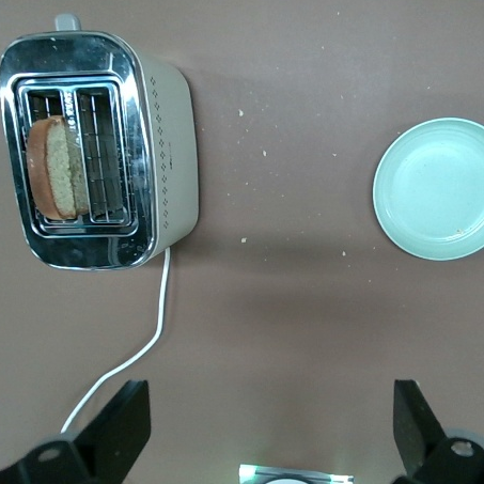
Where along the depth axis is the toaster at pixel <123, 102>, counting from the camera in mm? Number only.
416
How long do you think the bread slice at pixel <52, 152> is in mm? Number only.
100
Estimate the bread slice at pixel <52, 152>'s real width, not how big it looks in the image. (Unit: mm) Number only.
55
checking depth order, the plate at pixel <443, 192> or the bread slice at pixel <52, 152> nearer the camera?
bread slice
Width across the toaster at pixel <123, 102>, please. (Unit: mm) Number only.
216
